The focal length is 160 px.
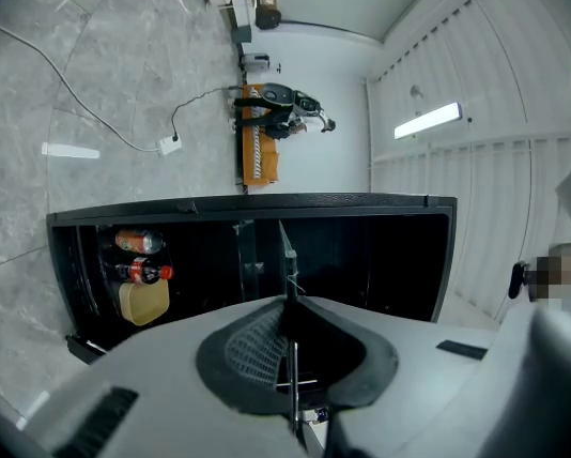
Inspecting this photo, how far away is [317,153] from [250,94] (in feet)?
5.220

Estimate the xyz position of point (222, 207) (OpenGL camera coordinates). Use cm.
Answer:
(-8.4, 2.9, -20.8)

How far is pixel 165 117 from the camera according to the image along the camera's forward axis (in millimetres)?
707

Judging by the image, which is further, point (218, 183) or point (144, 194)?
point (218, 183)

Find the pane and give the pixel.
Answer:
[292,265]

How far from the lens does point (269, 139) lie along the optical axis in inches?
102.07

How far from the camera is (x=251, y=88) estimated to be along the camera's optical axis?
2.036 m

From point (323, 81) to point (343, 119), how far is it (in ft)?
3.018

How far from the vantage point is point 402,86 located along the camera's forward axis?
1795 millimetres

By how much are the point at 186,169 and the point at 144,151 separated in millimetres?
428

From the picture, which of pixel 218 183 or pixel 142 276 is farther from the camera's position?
pixel 218 183

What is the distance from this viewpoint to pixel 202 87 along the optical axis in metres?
1.073

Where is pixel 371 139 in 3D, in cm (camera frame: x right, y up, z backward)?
(179.4, 184.5, -282.8)

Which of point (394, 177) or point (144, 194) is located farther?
point (394, 177)

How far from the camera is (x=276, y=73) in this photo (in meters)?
2.415

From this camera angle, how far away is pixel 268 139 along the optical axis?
2587 millimetres

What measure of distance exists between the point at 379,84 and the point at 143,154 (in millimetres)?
4199

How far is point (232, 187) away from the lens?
2.227m
